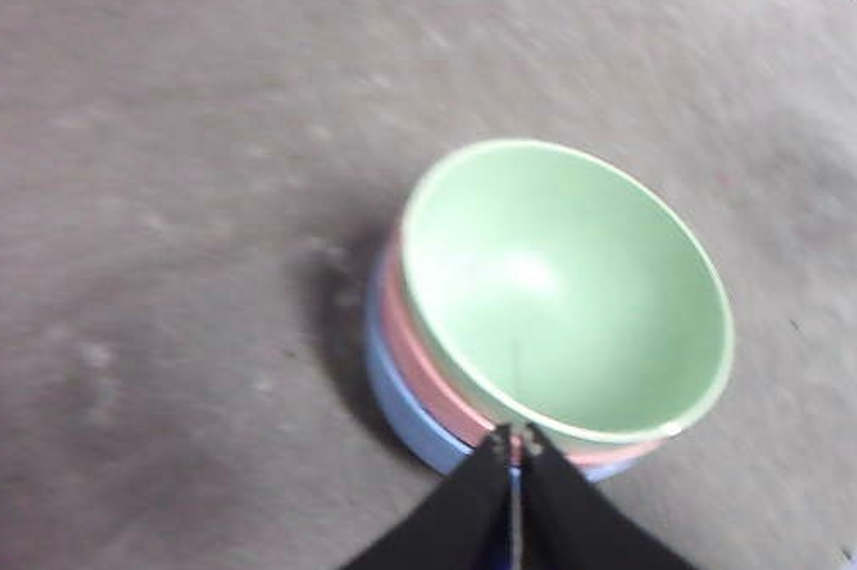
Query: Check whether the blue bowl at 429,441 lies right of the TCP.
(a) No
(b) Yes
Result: (a) No
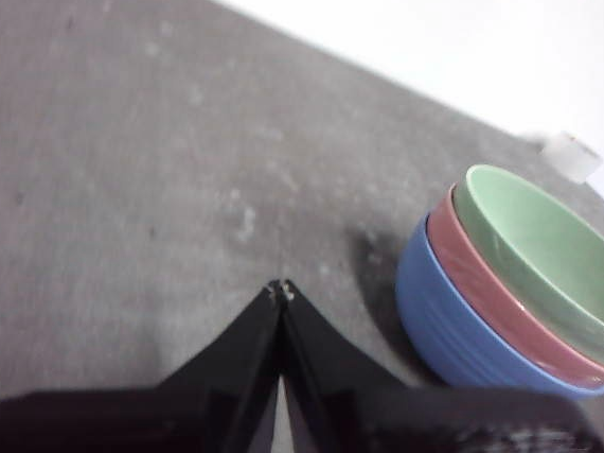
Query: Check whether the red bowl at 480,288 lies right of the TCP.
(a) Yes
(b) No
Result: (a) Yes
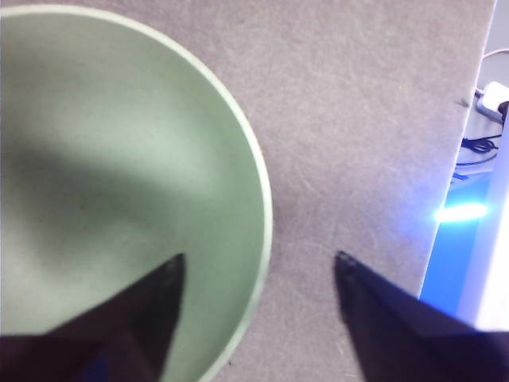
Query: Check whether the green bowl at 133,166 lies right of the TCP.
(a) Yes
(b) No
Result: (b) No
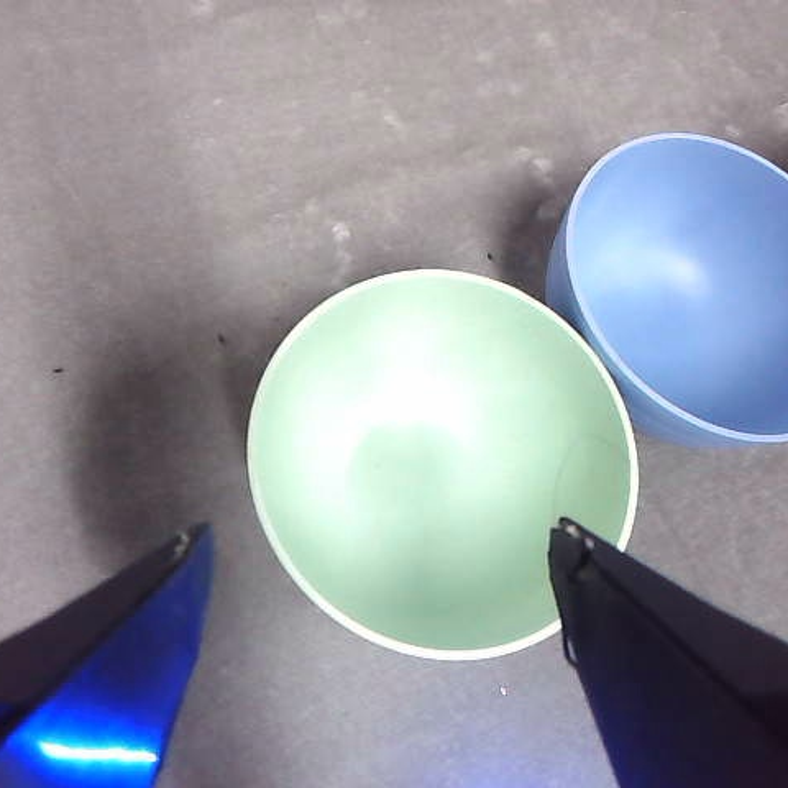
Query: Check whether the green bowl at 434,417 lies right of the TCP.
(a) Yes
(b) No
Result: (a) Yes
